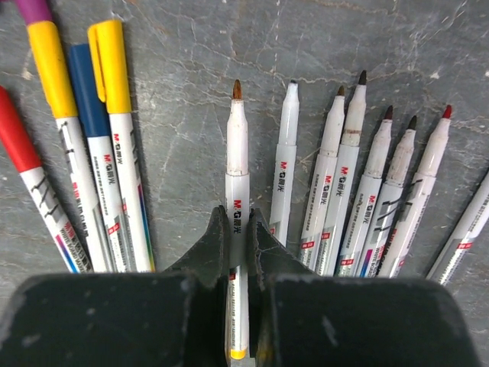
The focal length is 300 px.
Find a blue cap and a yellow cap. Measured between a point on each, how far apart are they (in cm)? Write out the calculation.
Blue cap: pixel (94, 118), depth ≈ 14.1 cm
Yellow cap: pixel (105, 38), depth ≈ 13.1 cm
Gap across the image ≈ 3.4 cm
Depth gap = 14.1 − 13.1 = 1.0 cm
Distance = √(gap across the image² + depth gap²) = √(3.4² + 1.0²) = 3.5 cm
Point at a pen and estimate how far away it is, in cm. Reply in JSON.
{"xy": [21, 151], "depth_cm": 14.4}
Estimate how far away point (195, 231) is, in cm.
16.5
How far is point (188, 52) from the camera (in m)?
0.143
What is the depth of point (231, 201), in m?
0.124
